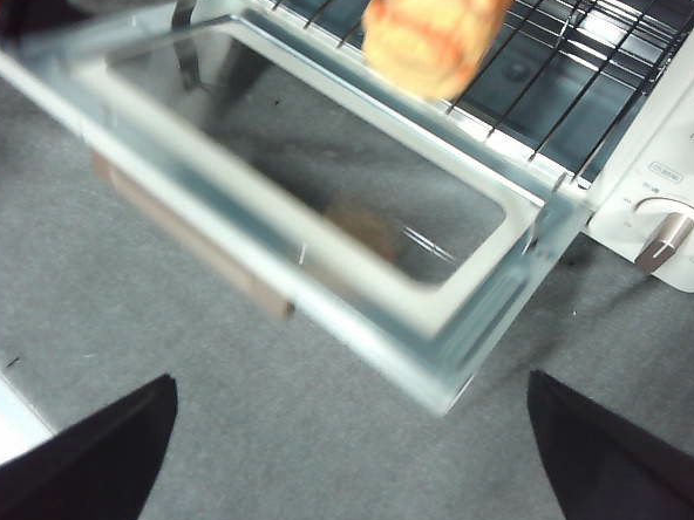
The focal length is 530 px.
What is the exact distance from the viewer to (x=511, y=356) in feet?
1.01

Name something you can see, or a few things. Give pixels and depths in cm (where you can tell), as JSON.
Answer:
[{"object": "wire rack", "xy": [577, 53]}, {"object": "bread", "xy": [435, 33], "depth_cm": 24.5}]

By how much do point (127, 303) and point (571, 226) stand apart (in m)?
0.28

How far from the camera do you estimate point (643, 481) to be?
0.08 m

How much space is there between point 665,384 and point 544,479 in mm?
87

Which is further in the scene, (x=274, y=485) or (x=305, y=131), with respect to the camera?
(x=305, y=131)

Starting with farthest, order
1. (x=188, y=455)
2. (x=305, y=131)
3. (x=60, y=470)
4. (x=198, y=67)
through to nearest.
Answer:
(x=198, y=67)
(x=305, y=131)
(x=188, y=455)
(x=60, y=470)

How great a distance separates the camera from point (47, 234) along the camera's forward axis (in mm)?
373

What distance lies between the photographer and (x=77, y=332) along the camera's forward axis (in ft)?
1.13

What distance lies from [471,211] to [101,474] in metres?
0.29

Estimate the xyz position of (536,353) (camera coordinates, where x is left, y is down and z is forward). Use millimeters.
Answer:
(-110, 54, 308)

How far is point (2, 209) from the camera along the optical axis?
15.14 inches

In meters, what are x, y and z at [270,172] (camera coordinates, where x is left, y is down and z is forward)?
(0.054, -0.061, 0.371)

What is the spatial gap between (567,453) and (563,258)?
0.24 metres

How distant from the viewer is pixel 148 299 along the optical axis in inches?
13.70

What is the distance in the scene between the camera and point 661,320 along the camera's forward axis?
1.005 ft

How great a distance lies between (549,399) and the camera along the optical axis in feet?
0.35

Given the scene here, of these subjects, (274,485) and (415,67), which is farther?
(274,485)
